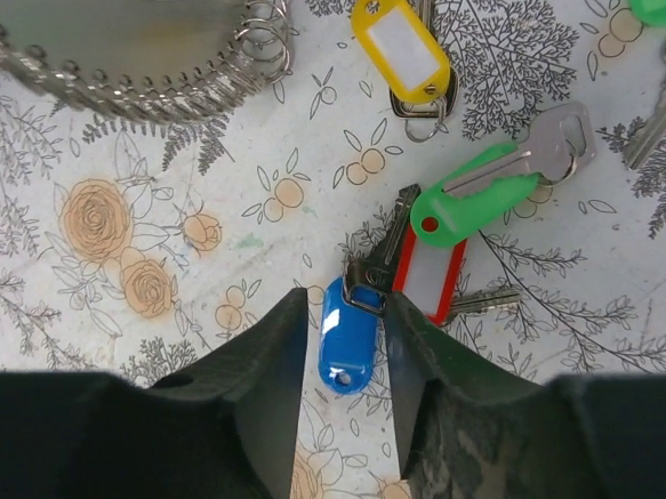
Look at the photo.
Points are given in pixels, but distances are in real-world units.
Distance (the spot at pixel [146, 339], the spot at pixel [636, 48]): 0.23 m
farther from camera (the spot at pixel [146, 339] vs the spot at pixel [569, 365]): the spot at pixel [146, 339]
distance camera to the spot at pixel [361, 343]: 0.18 m
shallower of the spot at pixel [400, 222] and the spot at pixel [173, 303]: the spot at pixel [400, 222]
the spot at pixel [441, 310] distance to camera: 0.17 m
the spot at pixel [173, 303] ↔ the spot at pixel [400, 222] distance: 0.11 m
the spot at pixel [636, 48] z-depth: 0.14 m
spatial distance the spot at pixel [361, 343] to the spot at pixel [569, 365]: 0.08 m
